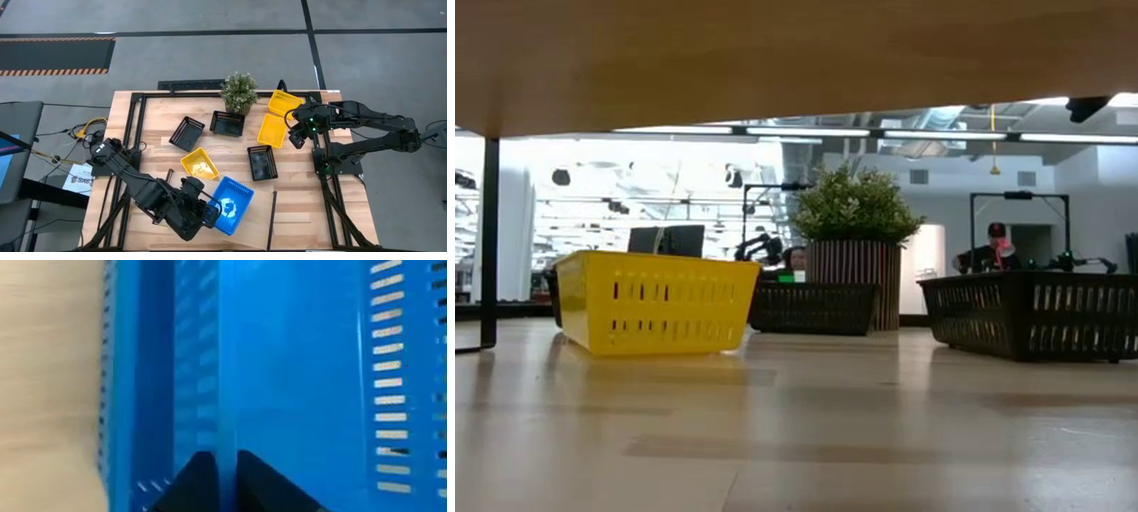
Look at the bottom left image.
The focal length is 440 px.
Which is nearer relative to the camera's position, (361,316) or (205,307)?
(205,307)

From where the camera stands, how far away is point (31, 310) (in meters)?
0.18

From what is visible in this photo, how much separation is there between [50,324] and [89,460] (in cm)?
6.4

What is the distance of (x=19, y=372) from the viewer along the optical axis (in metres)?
0.18

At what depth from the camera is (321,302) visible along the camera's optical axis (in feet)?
0.70

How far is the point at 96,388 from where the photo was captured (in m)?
0.20

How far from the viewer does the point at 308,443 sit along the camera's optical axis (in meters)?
0.20

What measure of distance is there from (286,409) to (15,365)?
0.395 feet

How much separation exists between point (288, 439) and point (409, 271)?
9.4 cm

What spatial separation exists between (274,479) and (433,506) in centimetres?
13.1

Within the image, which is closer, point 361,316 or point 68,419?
point 68,419

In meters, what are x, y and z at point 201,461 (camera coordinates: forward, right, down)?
(0.098, -0.005, 0.017)

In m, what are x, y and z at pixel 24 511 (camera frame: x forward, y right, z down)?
(0.184, -0.088, 0.056)

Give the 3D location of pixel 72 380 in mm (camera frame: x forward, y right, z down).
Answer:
(195, -70, -3)

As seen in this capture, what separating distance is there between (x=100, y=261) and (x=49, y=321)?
0.04m

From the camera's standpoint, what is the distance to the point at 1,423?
17.9cm

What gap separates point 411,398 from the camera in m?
0.20

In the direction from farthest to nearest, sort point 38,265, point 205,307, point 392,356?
point 392,356
point 38,265
point 205,307

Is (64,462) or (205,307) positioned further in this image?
(64,462)

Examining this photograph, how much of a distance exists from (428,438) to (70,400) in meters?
0.16

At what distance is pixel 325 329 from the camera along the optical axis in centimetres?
21.2

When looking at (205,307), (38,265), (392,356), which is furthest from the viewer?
(392,356)

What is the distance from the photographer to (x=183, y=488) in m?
0.08
